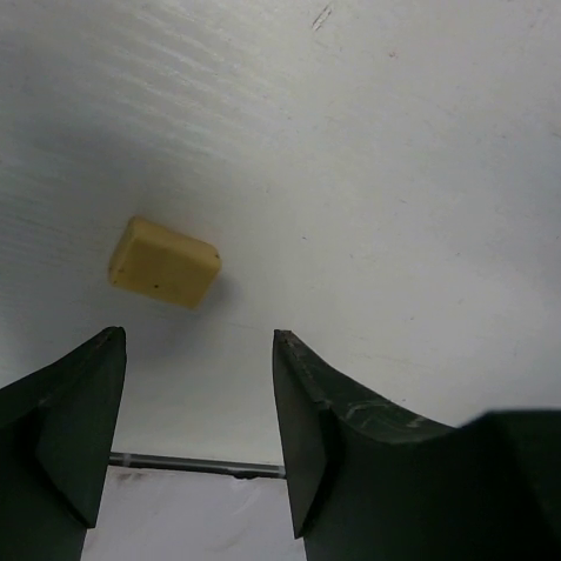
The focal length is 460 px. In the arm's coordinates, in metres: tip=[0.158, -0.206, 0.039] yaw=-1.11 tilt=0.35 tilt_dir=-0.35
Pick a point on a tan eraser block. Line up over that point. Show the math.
Tan eraser block: pixel (160, 264)
Going straight down, the gripper lands at: (186, 307)
Offset right in the image: about -0.008 m
Offset up in the image: about 0.020 m
Image right, in the arm's axes = (cos(yaw), sin(yaw)) = (cos(-1.11), sin(-1.11)) = (0.445, -0.896)
Image up, in the arm's axes = (-sin(yaw), cos(yaw)) = (0.896, 0.445)
Move = offset right * image right + offset up * image up = -0.008 * (0.445, -0.896) + 0.020 * (0.896, 0.445) = (0.014, 0.016) m
New position = tip + move = (0.158, -0.206) + (0.014, 0.016) = (0.172, -0.190) m
Length of the move = sqrt(0.014^2 + 0.016^2) = 0.021 m
Lined up to begin with (within 0.02 m)? 0.021 >= 0.02, so no
